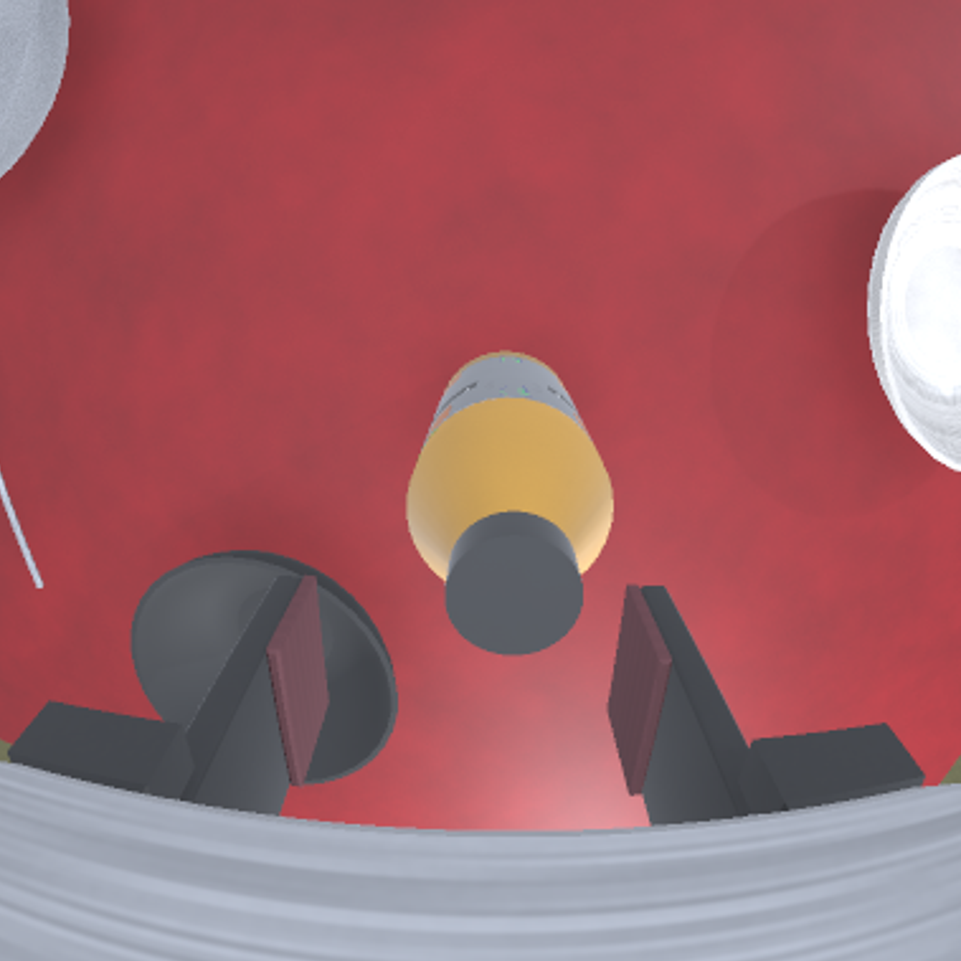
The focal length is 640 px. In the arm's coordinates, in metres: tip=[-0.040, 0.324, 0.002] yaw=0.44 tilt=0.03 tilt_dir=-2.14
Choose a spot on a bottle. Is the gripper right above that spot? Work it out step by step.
Bottle: at (510, 472)
Where the gripper would land: (481, 470)
Offset right in the picture ~ 0.007 m
Offset up in the picture ~ 0.000 m
Picture right, in the arm's axes = (cos(yaw), sin(yaw)) = (cos(0.44), sin(0.44)) = (0.905, 0.426)
Picture up, in the arm's axes = (-sin(yaw), cos(yaw)) = (-0.426, 0.905)
Move = offset right * picture right + offset up * picture up = 0.007 * (0.905, 0.426) + 0.000 * (-0.426, 0.905) = (0.006, 0.003) m
Goal = tip + move = (-0.040, 0.324) + (0.006, 0.003) = (-0.034, 0.327) m
Length of the move = sqrt(0.006**2 + 0.003**2) = 0.007 m
Lined up (within 0.02 m)? 0.007 < 0.02, so yes
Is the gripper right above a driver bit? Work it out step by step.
Driver bit: at (16, 523)
Where the gripper would land: (481, 470)
Offset right in the picture ~ -0.276 m
Offset up in the picture ~ -0.086 m
Picture right, in the arm's axes = (cos(yaw), sin(yaw)) = (cos(0.44), sin(0.44)) = (0.905, 0.426)
Picture up, in the arm's axes = (-sin(yaw), cos(yaw)) = (-0.426, 0.905)
Move = offset right * picture right + offset up * picture up = -0.276 * (0.905, 0.426) + (-0.086) * (-0.426, 0.905) = (-0.213, -0.195) m
Goal = tip + move = (-0.040, 0.324) + (-0.213, -0.195) = (-0.253, 0.129) m
Length of the move = sqrt((-0.213)**2 + (-0.195)**2) = 0.289 m
Lined up (within 0.02 m)? 0.289 >= 0.02, so no
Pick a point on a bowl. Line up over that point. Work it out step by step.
Bowl: at (216, 614)
Where the gripper would land: (481, 470)
Offset right in the picture ~ -0.141 m
Offset up in the picture ~ -0.128 m
Picture right, in the arm's axes = (cos(yaw), sin(yaw)) = (cos(0.44), sin(0.44)) = (0.905, 0.426)
Picture up, in the arm's axes = (-sin(yaw), cos(yaw)) = (-0.426, 0.905)
Move = offset right * picture right + offset up * picture up = -0.141 * (0.905, 0.426) + (-0.128) * (-0.426, 0.905) = (-0.073, -0.176) m
Goal = tip + move = (-0.040, 0.324) + (-0.073, -0.176) = (-0.113, 0.148) m
Length of the move = sqrt((-0.073)**2 + (-0.176)**2) = 0.191 m
Lined up to begin with (within 0.02 m)? 0.191 >= 0.02, so no
